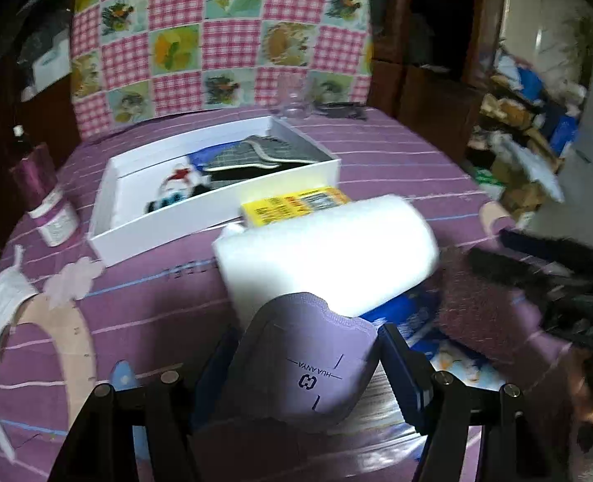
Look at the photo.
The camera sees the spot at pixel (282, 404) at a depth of 9.2 centimetres.
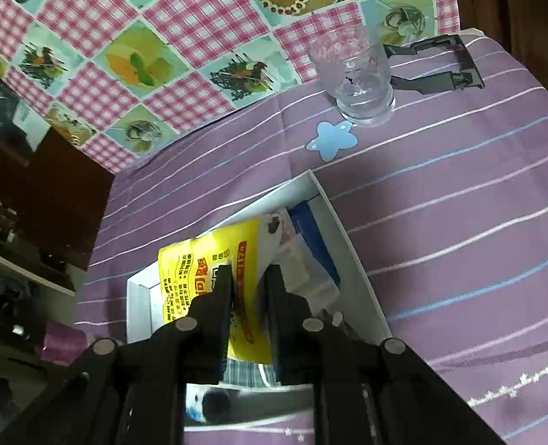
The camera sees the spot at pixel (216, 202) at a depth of 35.6 centimetres.
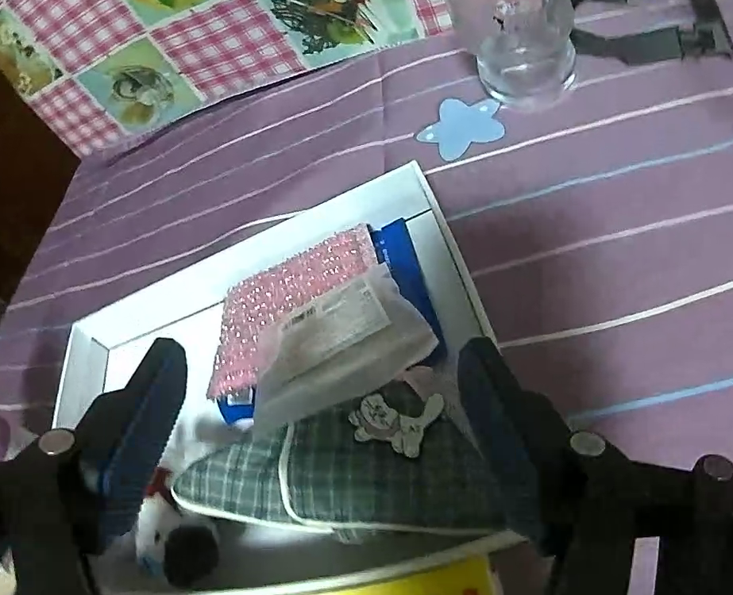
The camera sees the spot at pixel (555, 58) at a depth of 27.1 centimetres.
